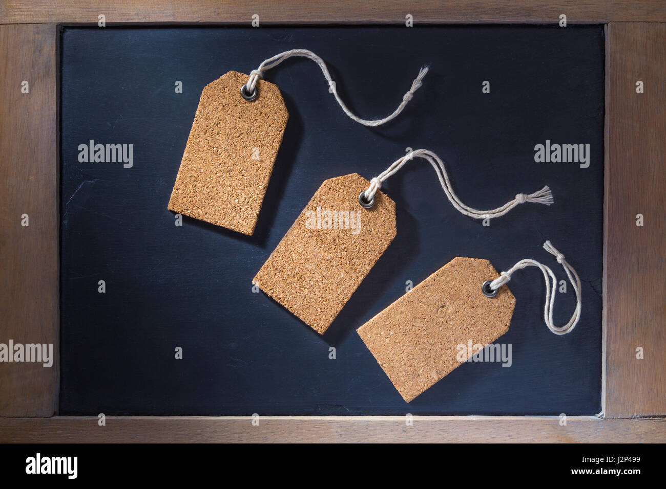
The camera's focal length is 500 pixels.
range to the white twine string at 449,191	24.2 cm
estimated 3D distance, the rectangular cork tag at 230,154 to the white twine string at 449,191	10.8 cm
the rectangular cork tag at 230,154 distance from lens	24.1 cm
dist point 107,305 to point 592,241	24.2 cm
point 107,305 camera range	24.7 cm
